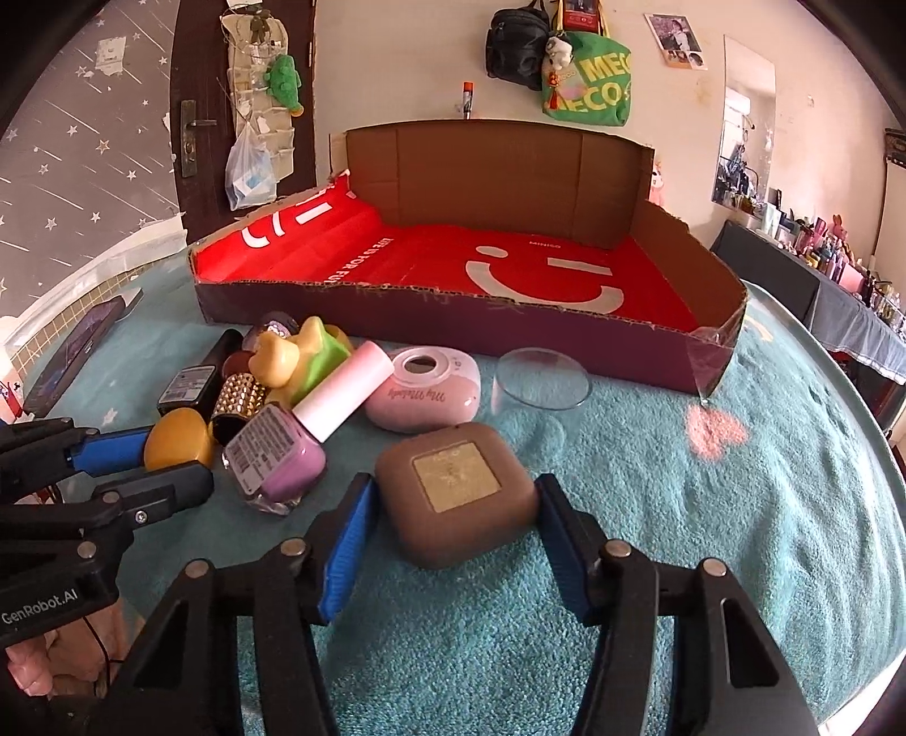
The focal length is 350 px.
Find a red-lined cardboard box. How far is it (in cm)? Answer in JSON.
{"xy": [431, 311], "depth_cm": 16.8}
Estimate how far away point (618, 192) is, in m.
0.305
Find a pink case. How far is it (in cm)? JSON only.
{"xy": [422, 397], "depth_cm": 13.5}
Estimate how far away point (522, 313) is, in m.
0.155
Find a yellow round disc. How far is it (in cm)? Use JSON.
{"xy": [176, 436], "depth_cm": 11.0}
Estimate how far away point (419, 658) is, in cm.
7.8
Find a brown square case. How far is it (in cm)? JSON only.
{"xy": [454, 500], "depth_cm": 10.1}
